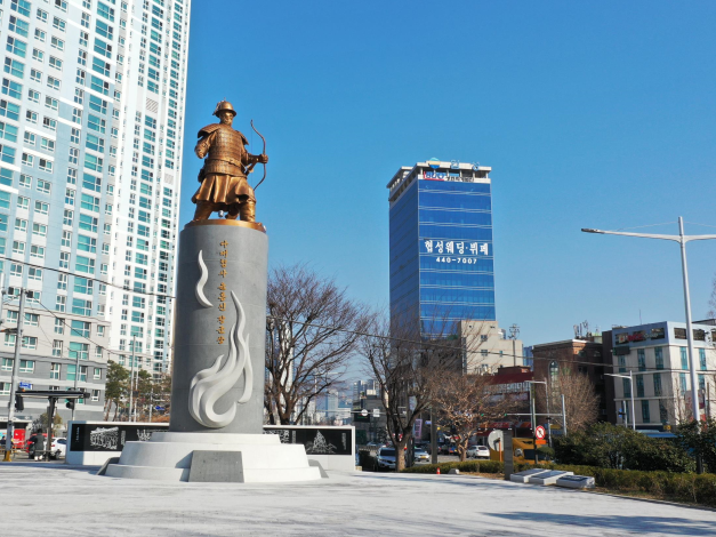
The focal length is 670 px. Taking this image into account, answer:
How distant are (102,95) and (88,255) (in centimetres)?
1808

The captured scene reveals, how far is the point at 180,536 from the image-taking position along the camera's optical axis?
8.83 metres

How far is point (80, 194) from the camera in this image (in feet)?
230

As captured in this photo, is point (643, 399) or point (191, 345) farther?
point (643, 399)

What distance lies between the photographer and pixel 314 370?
36490 millimetres

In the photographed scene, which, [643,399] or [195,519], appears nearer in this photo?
[195,519]

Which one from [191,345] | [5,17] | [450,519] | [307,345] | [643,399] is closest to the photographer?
[450,519]

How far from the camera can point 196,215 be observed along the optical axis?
20.2 m

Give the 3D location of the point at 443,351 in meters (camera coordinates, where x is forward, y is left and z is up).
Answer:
(38.58, -4.96, -4.80)

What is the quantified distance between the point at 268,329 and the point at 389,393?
8.53m

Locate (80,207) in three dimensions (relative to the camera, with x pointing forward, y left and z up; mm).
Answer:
(70123, 29293, 6448)

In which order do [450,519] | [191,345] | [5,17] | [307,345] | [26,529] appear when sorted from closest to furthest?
[26,529]
[450,519]
[191,345]
[307,345]
[5,17]

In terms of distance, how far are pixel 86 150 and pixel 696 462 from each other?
222 ft

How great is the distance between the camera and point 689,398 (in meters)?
62.2

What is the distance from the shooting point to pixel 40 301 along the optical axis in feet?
210

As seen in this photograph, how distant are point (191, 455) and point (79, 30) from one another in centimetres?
6801

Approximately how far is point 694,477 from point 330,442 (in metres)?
14.9

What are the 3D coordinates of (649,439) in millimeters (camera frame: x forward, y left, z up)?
(20852, -9104, -5339)

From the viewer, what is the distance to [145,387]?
76.5m

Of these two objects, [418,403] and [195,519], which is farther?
[418,403]

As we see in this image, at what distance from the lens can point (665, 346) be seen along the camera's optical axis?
7559 cm

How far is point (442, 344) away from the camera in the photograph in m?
38.1

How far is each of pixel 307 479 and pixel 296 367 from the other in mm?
17655
